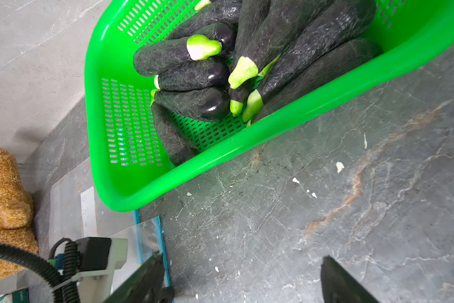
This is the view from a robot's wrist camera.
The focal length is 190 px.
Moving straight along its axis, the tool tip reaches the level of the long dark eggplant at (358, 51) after 12.2 cm.
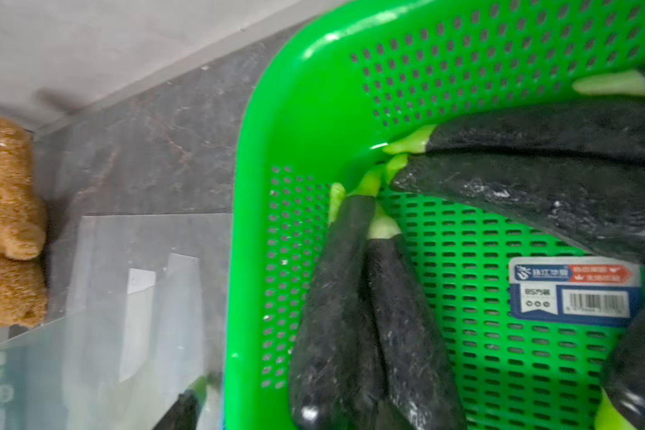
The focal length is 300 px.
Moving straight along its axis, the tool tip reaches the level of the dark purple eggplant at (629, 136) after 8.1 cm.
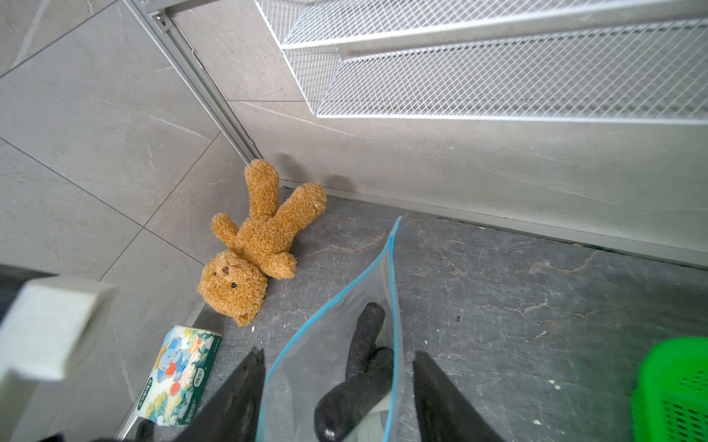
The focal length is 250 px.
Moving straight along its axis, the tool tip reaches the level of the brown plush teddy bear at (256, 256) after 35.3 cm.
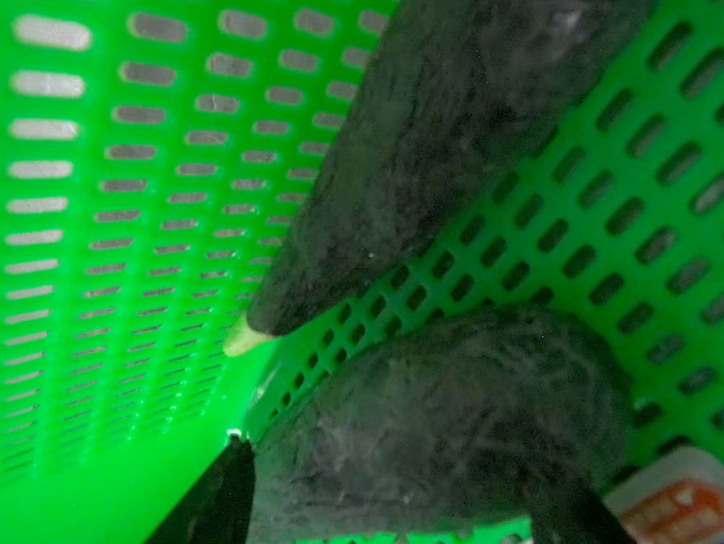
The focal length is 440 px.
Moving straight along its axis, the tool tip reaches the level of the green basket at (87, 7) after 0.6 cm.
